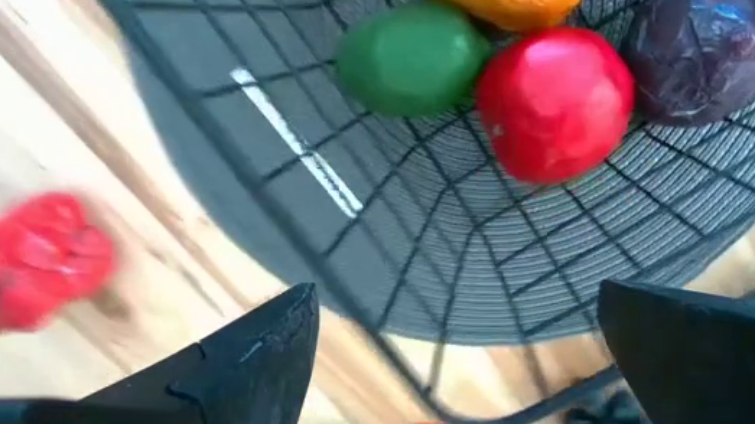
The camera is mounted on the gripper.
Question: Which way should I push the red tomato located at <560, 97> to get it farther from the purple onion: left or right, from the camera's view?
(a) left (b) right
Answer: a

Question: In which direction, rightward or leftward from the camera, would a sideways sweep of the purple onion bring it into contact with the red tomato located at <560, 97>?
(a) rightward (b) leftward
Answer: b

